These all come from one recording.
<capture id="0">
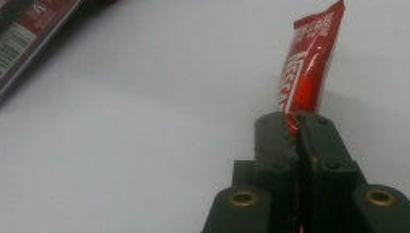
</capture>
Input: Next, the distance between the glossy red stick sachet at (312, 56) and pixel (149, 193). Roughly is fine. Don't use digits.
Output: Ninety-one millimetres.
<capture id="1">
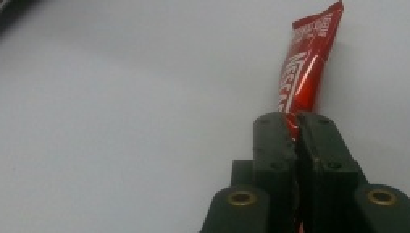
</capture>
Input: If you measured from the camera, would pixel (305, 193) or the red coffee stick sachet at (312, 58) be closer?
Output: Pixel (305, 193).
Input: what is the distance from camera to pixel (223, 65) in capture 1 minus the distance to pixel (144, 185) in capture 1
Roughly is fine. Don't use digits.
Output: Twenty-nine millimetres.
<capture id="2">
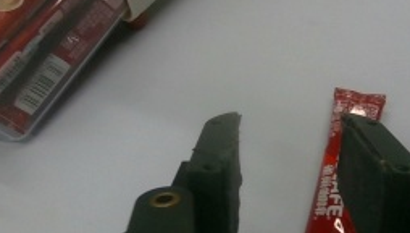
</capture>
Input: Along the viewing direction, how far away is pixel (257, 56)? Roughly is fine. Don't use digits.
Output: Two hundred twenty-three millimetres.
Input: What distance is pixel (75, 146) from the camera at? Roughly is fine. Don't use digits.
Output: One hundred ninety-nine millimetres.
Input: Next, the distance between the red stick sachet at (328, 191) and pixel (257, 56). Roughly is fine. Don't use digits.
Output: One hundred nine millimetres.
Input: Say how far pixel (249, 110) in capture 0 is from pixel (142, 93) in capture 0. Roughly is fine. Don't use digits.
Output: Fifty-nine millimetres.
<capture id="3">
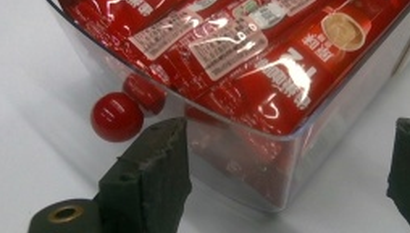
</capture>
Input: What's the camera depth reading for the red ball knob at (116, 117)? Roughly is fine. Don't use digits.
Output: One hundred twenty-four millimetres.
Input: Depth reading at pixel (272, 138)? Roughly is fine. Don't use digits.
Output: Ninety-seven millimetres.
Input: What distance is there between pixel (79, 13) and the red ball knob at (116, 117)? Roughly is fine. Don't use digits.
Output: Forty-nine millimetres.
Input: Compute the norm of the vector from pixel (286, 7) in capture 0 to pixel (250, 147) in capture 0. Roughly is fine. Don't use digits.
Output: One hundred thirteen millimetres.
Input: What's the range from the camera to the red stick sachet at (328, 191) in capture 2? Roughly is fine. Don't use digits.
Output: One hundred forty-two millimetres.
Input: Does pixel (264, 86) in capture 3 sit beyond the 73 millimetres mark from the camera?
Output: Yes.
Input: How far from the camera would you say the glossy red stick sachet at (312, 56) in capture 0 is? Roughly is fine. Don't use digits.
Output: One hundred thirty millimetres.
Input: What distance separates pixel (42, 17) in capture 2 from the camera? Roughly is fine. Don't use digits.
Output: One hundred ninety-one millimetres.
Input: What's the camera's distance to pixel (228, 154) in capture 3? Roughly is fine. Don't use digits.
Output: One hundred sixteen millimetres.
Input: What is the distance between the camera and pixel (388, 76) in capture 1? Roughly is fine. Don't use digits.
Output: One hundred forty-nine millimetres.
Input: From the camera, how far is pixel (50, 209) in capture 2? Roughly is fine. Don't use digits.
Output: One hundred seventy-seven millimetres.
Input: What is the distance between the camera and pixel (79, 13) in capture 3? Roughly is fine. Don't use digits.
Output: One hundred forty-four millimetres.
